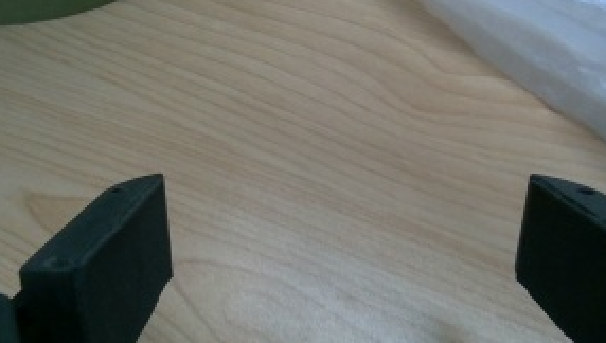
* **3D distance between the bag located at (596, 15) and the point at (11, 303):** 18.3 cm.
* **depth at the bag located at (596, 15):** 15.6 cm.
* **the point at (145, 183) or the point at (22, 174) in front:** The point at (145, 183).
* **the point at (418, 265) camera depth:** 13.4 cm.
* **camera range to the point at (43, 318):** 6.4 cm.
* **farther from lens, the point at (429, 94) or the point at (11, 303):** The point at (429, 94).
